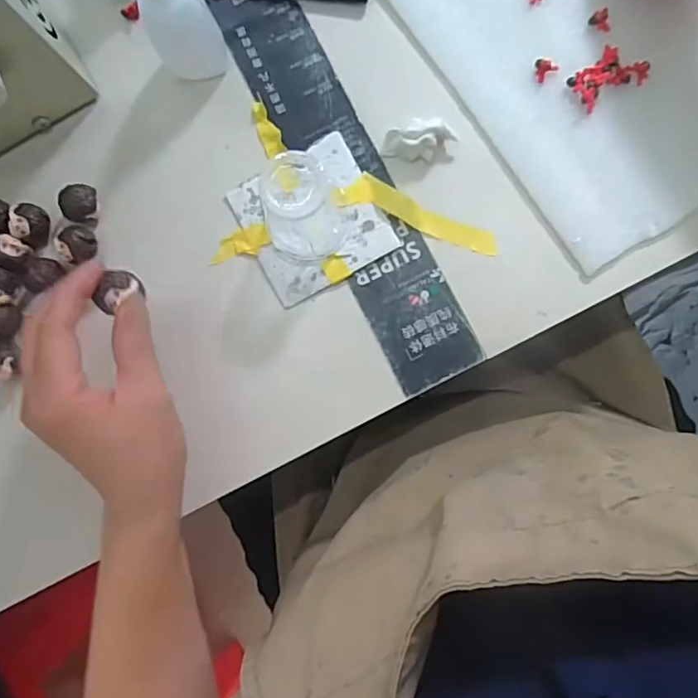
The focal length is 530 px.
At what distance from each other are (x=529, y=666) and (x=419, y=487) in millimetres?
158

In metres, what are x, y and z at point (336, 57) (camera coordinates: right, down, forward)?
(-0.008, -0.206, 0.374)

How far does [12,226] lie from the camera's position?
1.195 feet

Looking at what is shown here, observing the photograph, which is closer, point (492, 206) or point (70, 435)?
point (70, 435)

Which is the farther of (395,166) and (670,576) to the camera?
(395,166)

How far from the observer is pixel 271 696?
24.5cm

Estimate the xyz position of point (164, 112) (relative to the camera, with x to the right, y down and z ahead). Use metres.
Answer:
(-0.130, -0.168, 0.382)

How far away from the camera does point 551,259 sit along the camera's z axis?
13.79 inches

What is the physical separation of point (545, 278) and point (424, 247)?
8.3 centimetres

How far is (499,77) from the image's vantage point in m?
0.360

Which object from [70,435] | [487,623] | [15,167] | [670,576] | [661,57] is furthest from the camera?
[15,167]

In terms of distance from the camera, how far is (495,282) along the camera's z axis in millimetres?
355

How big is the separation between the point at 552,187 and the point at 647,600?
261mm

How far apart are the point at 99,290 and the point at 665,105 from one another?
37.4 cm

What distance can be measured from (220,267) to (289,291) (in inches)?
2.04

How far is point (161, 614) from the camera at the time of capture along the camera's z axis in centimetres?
29.9

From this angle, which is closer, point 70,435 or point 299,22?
point 70,435

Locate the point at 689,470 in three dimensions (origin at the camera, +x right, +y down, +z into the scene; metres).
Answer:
(0.147, 0.052, 0.224)

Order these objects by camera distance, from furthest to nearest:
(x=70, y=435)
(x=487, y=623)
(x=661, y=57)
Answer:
(x=661, y=57) > (x=70, y=435) > (x=487, y=623)

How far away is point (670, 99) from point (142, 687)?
19.11 inches

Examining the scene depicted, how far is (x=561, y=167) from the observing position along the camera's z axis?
1.153 feet

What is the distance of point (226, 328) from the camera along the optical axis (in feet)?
1.208

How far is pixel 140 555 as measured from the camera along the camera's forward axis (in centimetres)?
28.8
